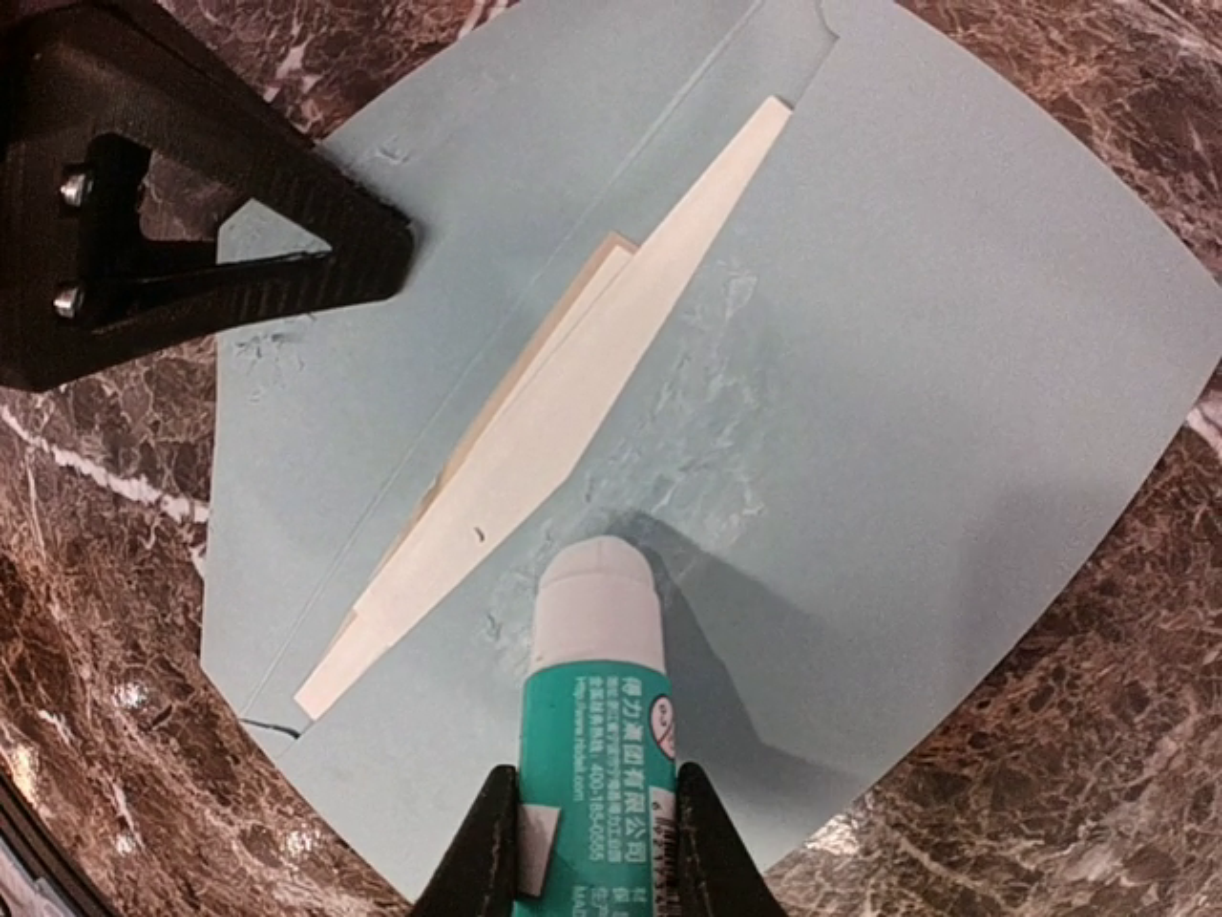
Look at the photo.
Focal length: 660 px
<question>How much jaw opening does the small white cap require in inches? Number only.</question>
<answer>0.8</answer>
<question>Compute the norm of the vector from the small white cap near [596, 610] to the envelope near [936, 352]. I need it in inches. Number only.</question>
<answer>2.8</answer>
